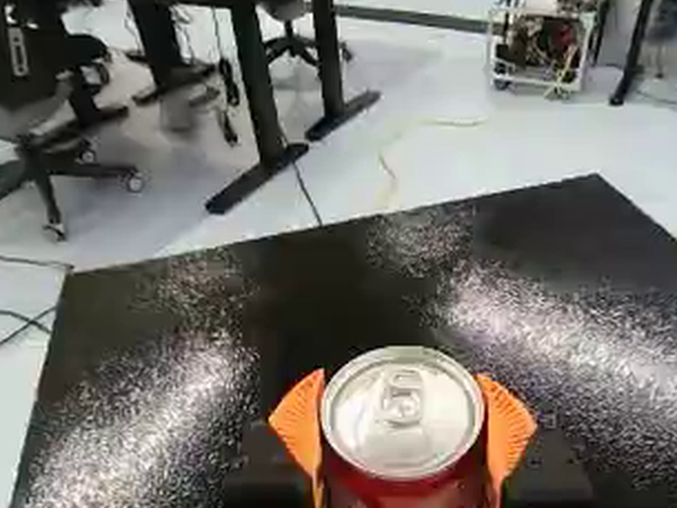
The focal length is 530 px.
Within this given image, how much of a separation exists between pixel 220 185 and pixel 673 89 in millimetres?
2362

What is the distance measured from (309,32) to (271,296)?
3.420 meters

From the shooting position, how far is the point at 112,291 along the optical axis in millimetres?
424

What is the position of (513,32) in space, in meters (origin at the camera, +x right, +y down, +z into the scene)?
(0.886, -1.107, 2.714)

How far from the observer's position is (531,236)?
0.430m

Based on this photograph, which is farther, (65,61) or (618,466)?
(65,61)

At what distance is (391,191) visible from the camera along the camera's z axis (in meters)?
2.074

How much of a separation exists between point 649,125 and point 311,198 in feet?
5.389

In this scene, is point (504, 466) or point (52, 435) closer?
point (504, 466)

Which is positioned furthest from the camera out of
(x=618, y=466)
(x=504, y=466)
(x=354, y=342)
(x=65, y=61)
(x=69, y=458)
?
(x=65, y=61)

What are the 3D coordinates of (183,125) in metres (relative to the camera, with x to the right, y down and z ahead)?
(-0.721, -0.595, 2.711)

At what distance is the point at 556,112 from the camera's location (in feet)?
8.488

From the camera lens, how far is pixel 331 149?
238.8 centimetres

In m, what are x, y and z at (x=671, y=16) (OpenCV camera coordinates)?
(1.761, -1.256, 2.755)

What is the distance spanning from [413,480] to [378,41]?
3.760 meters

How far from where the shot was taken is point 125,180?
87.65 inches

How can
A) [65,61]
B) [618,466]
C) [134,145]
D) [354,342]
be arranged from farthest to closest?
[134,145]
[65,61]
[354,342]
[618,466]

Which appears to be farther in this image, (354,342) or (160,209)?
(160,209)

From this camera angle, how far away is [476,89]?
112.38 inches

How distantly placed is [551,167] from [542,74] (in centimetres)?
74.6

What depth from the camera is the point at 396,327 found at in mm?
364

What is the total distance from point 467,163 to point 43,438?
6.850ft

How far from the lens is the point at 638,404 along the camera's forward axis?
0.287 m
